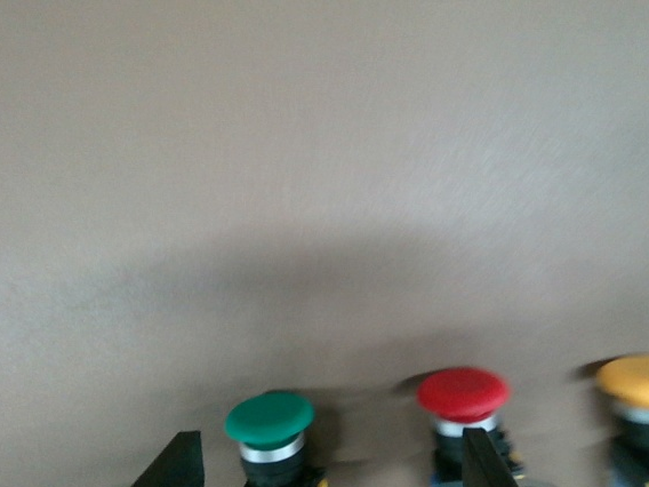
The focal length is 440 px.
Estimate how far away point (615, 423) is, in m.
0.197
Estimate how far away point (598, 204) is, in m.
0.192
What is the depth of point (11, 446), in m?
0.225
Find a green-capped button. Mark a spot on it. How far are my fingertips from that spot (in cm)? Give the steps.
Where the fingertips would meet: at (332, 437), depth ≈ 16.4 cm
Green-capped button: at (269, 420), depth ≈ 19.0 cm
Forward = object depth - fingertip depth = 19.0 - 16.4 = 2.6 cm
Right of the fingertips ≈ -2.9 cm
Down from the fingertips ≈ 0.2 cm
Distance = √(forward² + right² + down²) = √(2.6² + (-2.9)² + 0.2²) = 3.9 cm
